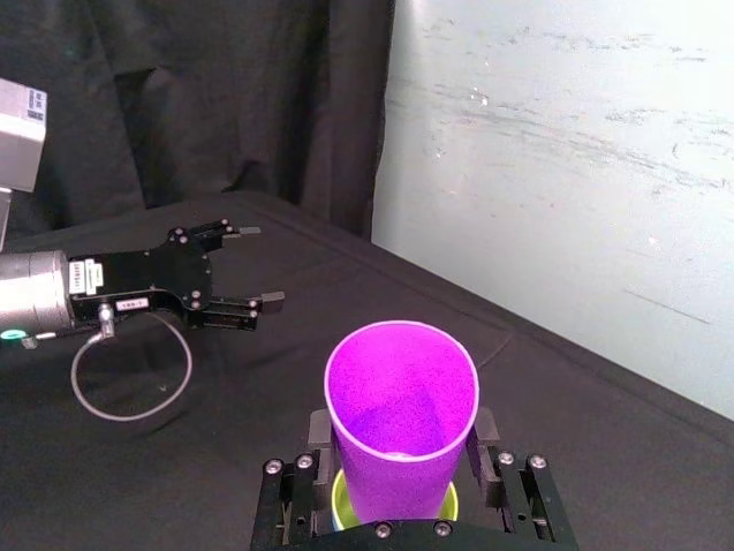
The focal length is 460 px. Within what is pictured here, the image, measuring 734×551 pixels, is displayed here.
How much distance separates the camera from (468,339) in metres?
0.49

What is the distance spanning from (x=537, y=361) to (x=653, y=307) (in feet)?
1.06

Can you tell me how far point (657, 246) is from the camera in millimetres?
639

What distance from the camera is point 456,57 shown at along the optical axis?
786mm

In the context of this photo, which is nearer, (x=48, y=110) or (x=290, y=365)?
(x=290, y=365)

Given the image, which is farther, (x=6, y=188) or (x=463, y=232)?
(x=463, y=232)

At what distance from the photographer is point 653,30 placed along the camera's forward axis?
1.874 feet

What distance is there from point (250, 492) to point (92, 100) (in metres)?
0.61

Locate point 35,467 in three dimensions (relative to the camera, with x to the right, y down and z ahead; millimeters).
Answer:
(-247, 143, 335)

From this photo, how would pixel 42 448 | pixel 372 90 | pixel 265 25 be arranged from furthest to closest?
pixel 372 90 > pixel 265 25 > pixel 42 448

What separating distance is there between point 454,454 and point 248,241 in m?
0.56

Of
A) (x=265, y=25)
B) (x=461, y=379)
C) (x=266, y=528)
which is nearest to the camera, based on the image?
(x=266, y=528)

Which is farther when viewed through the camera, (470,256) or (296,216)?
(470,256)

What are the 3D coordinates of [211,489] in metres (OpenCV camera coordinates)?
(-0.113, 0.155, 0.326)

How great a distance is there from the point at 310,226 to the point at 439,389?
0.56 meters

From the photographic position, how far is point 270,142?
821 mm

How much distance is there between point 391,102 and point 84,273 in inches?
29.05

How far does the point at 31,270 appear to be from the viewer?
30.1 cm

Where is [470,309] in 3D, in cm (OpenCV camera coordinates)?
(12.5, 4.1, 54.5)

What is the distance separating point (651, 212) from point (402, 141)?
0.48 m

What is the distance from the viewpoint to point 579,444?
1.233 ft

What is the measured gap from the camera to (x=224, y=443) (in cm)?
36.1

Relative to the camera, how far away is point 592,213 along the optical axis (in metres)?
0.69
